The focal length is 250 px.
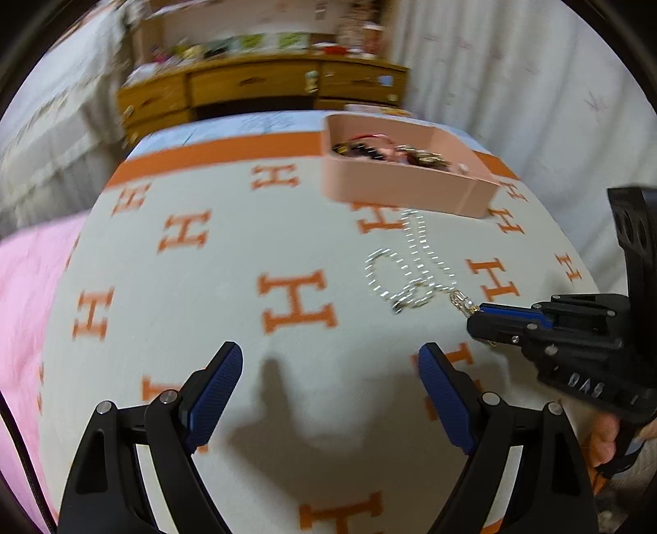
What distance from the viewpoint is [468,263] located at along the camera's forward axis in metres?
0.20

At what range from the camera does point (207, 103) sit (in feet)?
2.33

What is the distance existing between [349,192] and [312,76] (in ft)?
2.70

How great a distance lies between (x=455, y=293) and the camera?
17.7 centimetres

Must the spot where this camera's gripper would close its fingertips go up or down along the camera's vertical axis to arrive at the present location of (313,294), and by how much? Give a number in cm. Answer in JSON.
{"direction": "up", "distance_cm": 2.4}

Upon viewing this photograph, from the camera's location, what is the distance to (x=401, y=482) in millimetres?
102

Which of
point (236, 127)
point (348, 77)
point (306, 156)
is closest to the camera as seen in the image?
point (306, 156)

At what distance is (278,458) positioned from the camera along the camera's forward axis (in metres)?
0.11

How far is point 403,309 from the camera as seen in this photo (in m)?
0.17

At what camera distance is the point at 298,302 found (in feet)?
0.53

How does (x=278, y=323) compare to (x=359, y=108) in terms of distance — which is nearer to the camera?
(x=278, y=323)

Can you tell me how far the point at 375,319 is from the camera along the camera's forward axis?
0.16m

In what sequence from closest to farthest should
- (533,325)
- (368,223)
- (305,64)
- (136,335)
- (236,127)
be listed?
(533,325) < (136,335) < (368,223) < (236,127) < (305,64)

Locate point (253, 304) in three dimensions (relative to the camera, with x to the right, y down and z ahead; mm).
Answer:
(-48, 16, 159)

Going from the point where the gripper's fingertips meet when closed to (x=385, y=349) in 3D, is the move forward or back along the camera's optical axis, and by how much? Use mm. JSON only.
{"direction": "forward", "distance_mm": 19}

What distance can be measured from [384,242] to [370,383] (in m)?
0.11

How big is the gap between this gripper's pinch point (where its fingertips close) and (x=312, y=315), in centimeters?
3.1

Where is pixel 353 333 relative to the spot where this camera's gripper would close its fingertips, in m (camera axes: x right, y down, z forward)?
(0.016, -0.001, 0.023)

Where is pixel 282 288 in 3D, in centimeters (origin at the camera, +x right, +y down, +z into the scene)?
(-3.0, 0.6, 16.8)

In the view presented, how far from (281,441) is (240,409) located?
2.9cm

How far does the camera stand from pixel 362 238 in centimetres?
20.0

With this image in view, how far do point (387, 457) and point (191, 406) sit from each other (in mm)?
106

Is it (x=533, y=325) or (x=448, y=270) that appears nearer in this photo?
(x=533, y=325)

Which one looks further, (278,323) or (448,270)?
(448,270)

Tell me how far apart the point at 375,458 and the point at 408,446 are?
0.02 meters

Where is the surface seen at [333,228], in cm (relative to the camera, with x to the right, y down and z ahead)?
(0.5, -4.1, 20.4)

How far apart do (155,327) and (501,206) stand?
0.38 m
